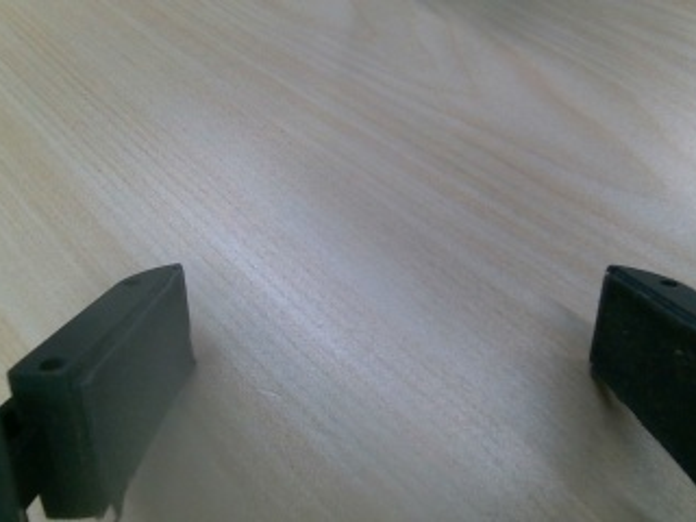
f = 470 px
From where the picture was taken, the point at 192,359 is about 10.2 centimeters away.
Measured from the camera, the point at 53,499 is 6.0 centimeters away.
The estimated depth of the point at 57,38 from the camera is 15.0 centimeters.
